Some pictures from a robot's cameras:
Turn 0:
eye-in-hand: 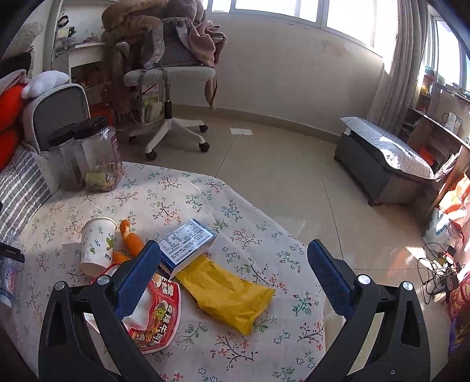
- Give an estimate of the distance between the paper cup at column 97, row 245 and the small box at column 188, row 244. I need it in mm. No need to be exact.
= 143
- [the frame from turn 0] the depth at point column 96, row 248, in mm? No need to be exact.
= 195
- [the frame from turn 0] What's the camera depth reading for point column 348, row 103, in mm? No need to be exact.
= 1281
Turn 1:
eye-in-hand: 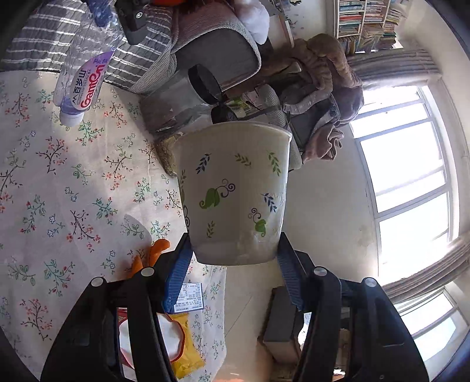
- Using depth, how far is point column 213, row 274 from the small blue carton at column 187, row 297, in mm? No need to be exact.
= 125
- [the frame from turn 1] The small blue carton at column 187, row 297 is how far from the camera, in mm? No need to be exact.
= 282
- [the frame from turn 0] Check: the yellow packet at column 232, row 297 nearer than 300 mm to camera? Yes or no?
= yes
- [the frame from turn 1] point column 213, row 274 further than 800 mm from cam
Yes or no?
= no
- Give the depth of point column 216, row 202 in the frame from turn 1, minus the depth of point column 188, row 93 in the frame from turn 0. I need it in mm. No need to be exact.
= -1457
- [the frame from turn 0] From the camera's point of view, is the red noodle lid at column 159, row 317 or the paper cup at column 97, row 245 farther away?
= paper cup
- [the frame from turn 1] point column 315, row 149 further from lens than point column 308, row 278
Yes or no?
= yes
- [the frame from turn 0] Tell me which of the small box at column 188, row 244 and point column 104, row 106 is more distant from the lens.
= point column 104, row 106
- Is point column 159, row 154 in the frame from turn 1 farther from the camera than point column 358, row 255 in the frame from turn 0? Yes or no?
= no
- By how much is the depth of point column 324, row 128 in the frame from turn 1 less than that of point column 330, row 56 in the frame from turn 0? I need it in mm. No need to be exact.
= 148
